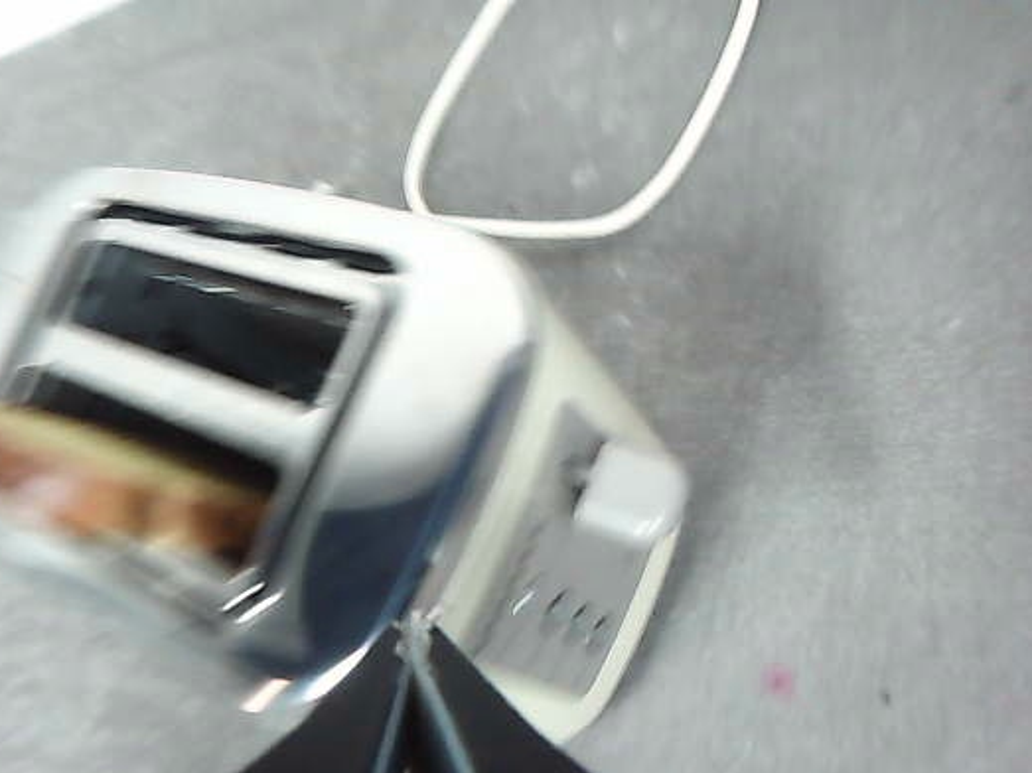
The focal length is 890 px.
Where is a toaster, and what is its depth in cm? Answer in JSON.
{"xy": [358, 355], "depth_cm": 25.9}
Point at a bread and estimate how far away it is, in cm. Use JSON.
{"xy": [85, 482], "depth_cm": 23.8}
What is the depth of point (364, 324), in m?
0.26
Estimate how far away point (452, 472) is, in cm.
23.7
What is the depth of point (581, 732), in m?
0.38
